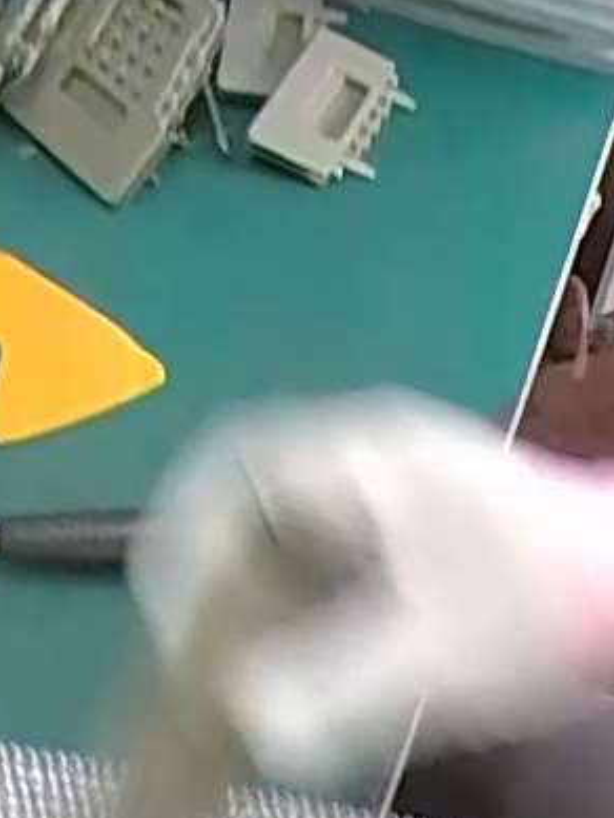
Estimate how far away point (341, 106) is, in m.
0.605
